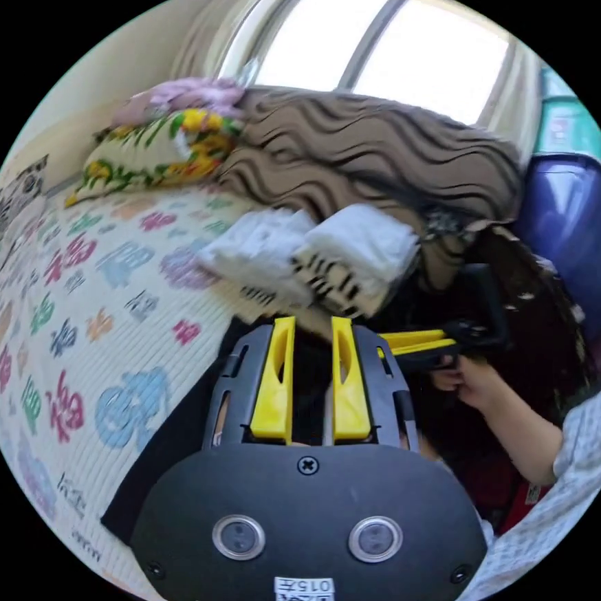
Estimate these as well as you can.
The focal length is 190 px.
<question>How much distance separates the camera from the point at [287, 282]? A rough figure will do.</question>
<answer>The point at [287, 282] lies at roughly 336 mm from the camera.</answer>
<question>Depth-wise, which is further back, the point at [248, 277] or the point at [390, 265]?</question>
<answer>Seen from the camera, of the point at [248, 277] and the point at [390, 265] the further one is the point at [248, 277].</answer>
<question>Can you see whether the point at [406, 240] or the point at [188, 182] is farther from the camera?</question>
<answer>Comparing how far the point at [406, 240] and the point at [188, 182] are from the camera, the farther is the point at [188, 182].</answer>
